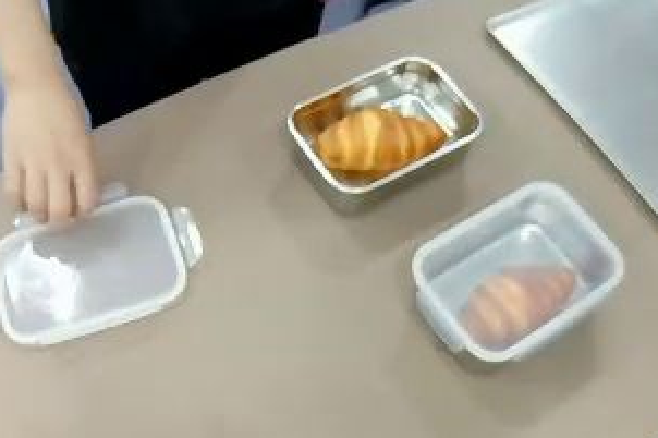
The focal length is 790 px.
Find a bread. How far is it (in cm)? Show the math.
Pixel: (369, 142)
Opposite edges: (317, 137), (441, 144)
Span in the image = √((441 - 317)² + (144 - 137)²) = 124 px
Actual span ≈ 13.2 cm
Distance from the camera = focal length · actual span / span in the image = 790 · 13.2 / 124 = 84.1 cm
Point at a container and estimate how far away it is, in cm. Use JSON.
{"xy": [412, 83], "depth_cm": 85.9}
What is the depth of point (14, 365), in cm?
72.1
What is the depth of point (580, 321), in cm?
75.3
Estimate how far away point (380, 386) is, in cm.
71.8
